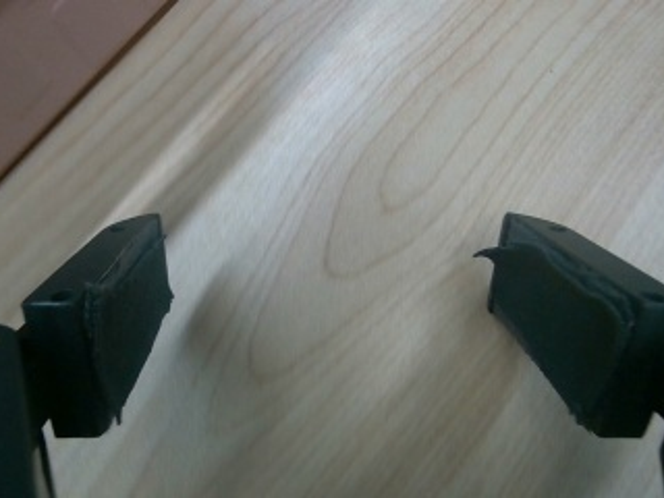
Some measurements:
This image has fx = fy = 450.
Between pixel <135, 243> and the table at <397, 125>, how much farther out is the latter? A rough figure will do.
41 mm
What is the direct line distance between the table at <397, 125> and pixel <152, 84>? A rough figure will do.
72 mm
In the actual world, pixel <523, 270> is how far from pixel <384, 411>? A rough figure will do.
43 mm
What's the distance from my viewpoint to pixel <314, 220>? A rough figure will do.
115 mm
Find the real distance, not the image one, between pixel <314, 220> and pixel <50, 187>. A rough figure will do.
75 mm
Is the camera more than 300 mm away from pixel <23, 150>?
no
